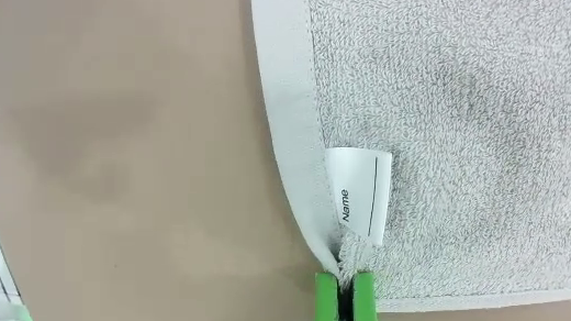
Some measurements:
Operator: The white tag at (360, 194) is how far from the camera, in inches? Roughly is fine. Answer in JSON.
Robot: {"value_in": 6}
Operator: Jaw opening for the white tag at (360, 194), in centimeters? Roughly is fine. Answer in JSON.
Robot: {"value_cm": 2}
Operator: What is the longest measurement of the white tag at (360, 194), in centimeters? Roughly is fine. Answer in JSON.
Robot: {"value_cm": 3}
